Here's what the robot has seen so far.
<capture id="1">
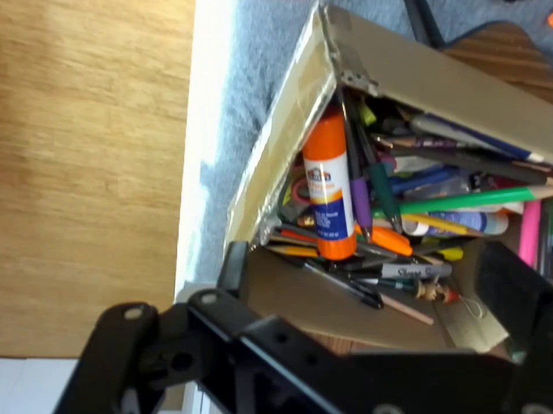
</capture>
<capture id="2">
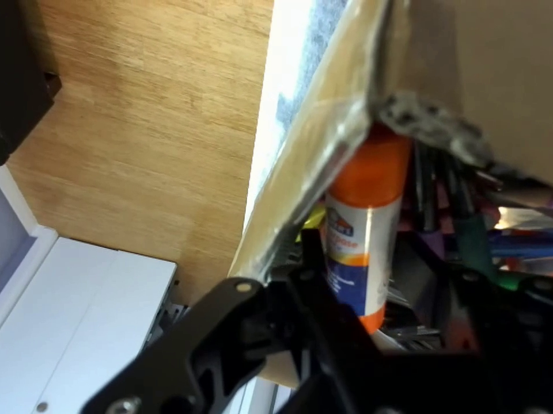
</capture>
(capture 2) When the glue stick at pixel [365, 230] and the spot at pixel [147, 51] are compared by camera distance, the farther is the spot at pixel [147, 51].
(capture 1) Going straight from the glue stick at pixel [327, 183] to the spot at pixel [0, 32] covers 52.5in.
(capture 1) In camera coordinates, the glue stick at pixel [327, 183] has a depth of 10.3in.
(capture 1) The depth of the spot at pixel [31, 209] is 64.7in.
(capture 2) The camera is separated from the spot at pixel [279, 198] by 4.7in.
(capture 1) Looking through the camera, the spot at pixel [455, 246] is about 14.6in away.
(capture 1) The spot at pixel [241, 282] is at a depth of 5.0in.
